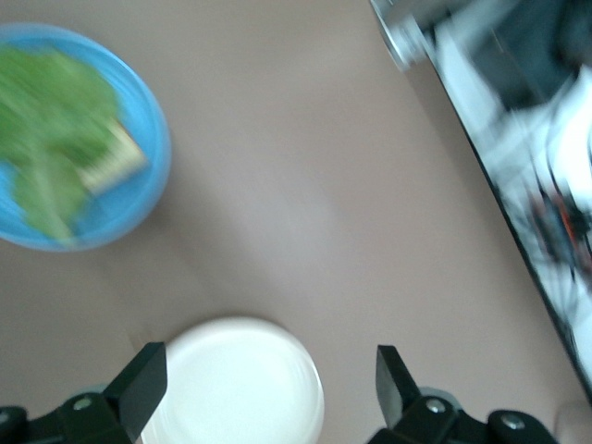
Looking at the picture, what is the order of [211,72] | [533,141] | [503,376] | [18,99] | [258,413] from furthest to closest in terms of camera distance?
[503,376], [533,141], [258,413], [211,72], [18,99]

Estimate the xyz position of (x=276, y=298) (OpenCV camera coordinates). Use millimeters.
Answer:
(-26, 88, 421)

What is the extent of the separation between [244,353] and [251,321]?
0.038m

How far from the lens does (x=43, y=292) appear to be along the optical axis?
1.203ft

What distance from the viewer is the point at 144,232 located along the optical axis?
1.256 ft

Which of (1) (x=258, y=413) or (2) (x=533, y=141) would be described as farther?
(2) (x=533, y=141)

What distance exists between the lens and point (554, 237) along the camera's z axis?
47.8 centimetres

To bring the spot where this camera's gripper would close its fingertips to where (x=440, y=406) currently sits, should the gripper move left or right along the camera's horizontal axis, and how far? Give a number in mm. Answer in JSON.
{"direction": "right", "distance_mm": 52}

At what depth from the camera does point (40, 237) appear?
341 mm

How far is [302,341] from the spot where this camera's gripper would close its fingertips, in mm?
283

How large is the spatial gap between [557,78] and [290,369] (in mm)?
467

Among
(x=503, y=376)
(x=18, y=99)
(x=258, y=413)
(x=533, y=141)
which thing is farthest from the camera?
(x=503, y=376)

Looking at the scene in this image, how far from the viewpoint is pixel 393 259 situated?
0.452 meters

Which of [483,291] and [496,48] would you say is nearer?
[496,48]

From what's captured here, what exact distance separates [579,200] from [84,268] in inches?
24.38

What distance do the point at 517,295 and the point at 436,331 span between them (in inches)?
5.32

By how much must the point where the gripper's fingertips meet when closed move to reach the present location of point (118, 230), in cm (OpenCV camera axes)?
(-17.1, -5.2, 19.8)

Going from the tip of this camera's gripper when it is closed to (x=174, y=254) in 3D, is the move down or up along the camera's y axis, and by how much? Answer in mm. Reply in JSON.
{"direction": "up", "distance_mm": 25}

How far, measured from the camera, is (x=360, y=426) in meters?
0.465

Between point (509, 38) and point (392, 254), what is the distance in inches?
11.06

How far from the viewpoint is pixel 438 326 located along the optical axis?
477 mm

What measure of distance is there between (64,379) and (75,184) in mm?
210

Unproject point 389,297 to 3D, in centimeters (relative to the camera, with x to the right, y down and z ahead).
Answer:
(11.7, 9.4, 45.6)

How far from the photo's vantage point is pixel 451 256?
1.546 feet

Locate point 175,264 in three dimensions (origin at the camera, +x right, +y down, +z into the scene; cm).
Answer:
(-13.5, 4.5, 39.2)

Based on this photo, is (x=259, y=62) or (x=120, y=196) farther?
(x=259, y=62)

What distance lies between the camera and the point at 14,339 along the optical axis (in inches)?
14.37
